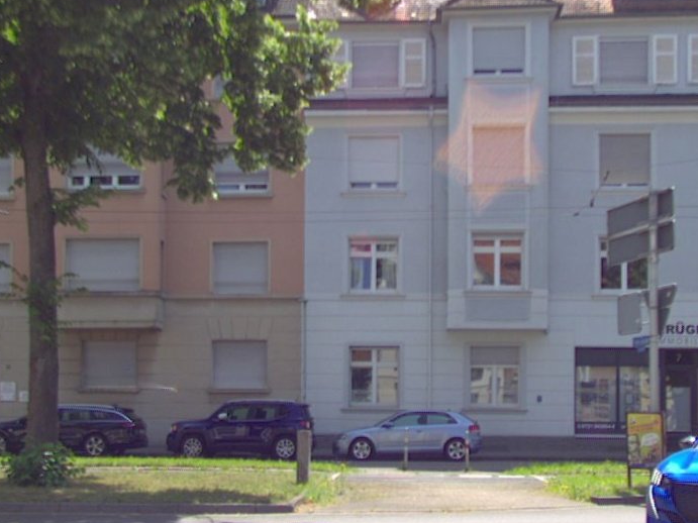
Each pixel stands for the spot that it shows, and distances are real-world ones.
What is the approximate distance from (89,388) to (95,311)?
2490 mm

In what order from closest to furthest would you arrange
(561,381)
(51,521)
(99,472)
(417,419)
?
(51,521) → (99,472) → (417,419) → (561,381)

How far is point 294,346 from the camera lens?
1256 inches

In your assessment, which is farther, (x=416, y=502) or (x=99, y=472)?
(x=99, y=472)

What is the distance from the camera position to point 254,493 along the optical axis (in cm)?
1321

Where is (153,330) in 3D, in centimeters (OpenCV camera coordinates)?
(-629, 218, 3223)

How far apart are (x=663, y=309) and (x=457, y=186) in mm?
15803

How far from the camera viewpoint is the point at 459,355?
3156cm

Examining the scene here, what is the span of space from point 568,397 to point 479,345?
3143 mm

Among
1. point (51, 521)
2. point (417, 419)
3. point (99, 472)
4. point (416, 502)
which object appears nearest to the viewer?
point (51, 521)

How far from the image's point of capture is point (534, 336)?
3151cm

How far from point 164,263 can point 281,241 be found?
382 centimetres

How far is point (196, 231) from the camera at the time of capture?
32.6 meters

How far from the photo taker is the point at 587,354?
103 feet

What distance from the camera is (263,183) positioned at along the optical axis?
32810 millimetres

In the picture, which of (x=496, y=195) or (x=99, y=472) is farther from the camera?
(x=496, y=195)

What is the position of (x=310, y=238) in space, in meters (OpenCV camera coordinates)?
(-1.21, -0.68, 32.39)

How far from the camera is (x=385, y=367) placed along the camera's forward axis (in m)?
38.2

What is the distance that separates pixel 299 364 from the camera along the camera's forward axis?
3180cm

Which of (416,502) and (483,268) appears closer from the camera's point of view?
(416,502)

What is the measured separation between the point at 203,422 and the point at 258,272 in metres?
6.52

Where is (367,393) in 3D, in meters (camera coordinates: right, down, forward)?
(0.58, 4.08, 31.82)

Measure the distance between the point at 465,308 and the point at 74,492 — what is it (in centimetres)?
1942
